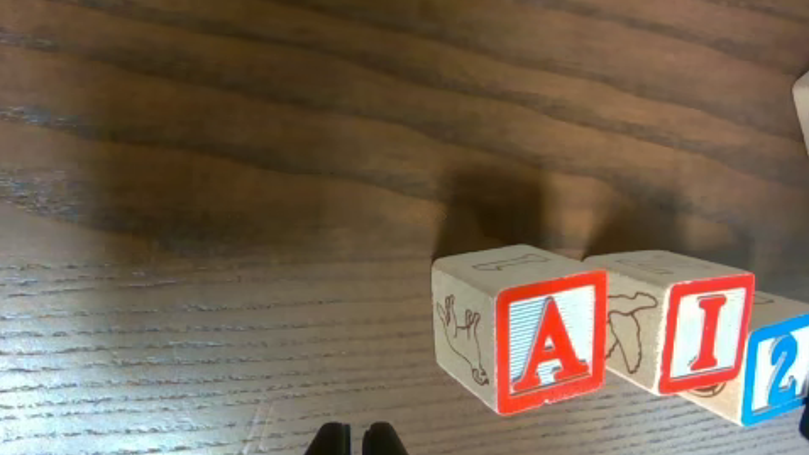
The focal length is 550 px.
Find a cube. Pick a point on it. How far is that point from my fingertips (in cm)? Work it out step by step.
Where the fingertips would meet: at (347, 452), depth ≈ 9.5 cm
Cube: at (520, 296), depth ≈ 11.6 cm
Ahead = object depth - fingertip depth = 11.6 - 9.5 = 2.1 cm
Right of the fingertips ≈ 3.6 cm
Down from the fingertips ≈ -2.5 cm
Total distance = √(ahead² + right² + down²) = √(2.1² + 3.6² + (-2.5)²) = 4.9 cm
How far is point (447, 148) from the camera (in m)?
0.136
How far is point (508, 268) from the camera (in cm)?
12.8
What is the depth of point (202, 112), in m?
0.116
